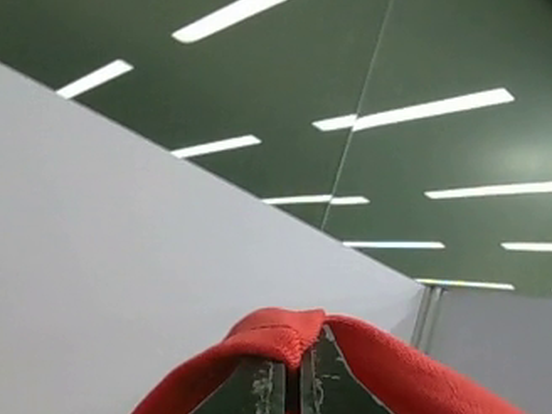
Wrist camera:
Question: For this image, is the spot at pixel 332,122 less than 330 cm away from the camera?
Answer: yes

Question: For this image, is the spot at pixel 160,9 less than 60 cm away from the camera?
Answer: no

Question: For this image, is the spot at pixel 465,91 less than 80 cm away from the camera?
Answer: no

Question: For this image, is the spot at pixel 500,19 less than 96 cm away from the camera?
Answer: no

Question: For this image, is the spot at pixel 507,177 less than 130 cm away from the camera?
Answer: no

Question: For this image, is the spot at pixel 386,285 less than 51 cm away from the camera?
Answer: no

